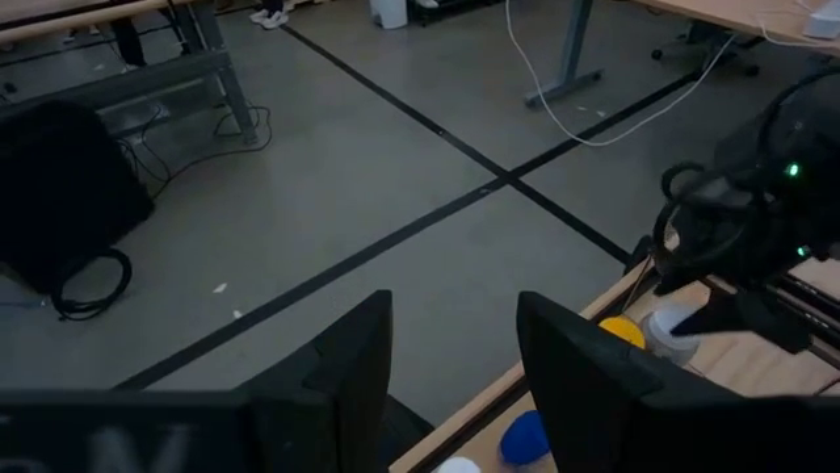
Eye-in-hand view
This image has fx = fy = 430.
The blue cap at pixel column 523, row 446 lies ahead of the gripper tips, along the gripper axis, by 21.8 centimetres.
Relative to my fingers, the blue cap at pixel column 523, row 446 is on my right.
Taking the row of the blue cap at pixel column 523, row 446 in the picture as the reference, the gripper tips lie above it.
